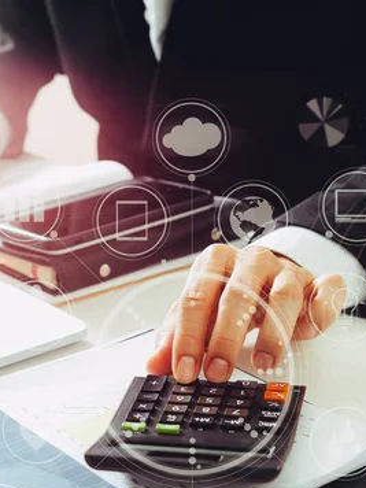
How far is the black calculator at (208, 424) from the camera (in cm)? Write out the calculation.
Edge pixels: (90, 446), (288, 456)
Physical span ≈ 11.9 cm
Span in the image = √((288 − 90)² + (456 − 446)²) = 198 px
Focal length ≈ 1940 px
Depth = focal length × physical span ÷ span in the image = 1940 × 11.9 ÷ 198 = 116.6 cm
